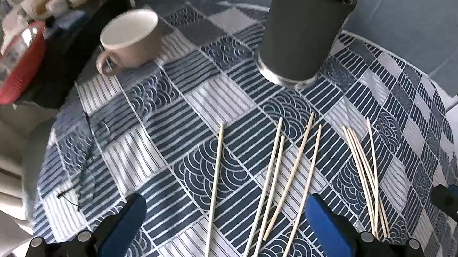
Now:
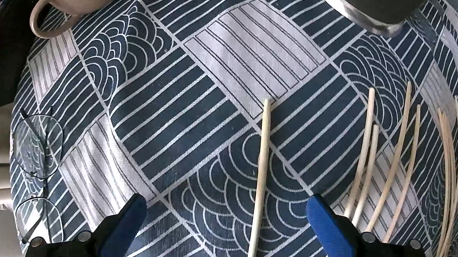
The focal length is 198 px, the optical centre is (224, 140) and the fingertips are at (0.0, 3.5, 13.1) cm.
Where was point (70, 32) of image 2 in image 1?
[114, 76]
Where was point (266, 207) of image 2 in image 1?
[220, 172]
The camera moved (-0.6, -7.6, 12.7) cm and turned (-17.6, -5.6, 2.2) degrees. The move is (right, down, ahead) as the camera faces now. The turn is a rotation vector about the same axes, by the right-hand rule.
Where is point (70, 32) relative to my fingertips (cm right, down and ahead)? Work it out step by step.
In image 1: (114, 76)
Lens distortion: too large to triangulate
Estimated depth ≈ 13.7 cm
Right of the camera ≈ -16.3 cm
Down from the camera ≈ -11.5 cm
Offset = (right, down, depth) − fingertips = (-16.3, -11.5, 13.7) − (0.0, 3.5, 13.1) = (-16.3, -15.0, 0.6) cm
Between the fingers? no
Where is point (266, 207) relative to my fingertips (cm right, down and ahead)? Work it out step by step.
In image 1: (220, 172)
Lens distortion: small
With the camera's turn undone = (220, 172) rotated by (17.6, 5.6, -2.2) degrees = (240, 110)
Disparity in y = 110 − 207 = -97 px
Pixels from centre = 110 − 140 = -30 px
Depth = (focal length × move down − pixels from centre × move ahead) ÷ disparity = (198 × (-7.6) − (-30) × 12.7) ÷ (-97) = (-1504.8 − (-381)) ÷ (-97) = -1123.8 ÷ (-97) = 11.6 cm
Right of the camera ≈ 2.6 cm
Down from the camera ≈ 4.1 cm
Offset = (right, down, depth) − fingertips = (2.6, 4.1, 11.6) − (0.0, 3.5, 13.1) = (2.6, 0.6, -1.5) cm
Between the fingers? maybe
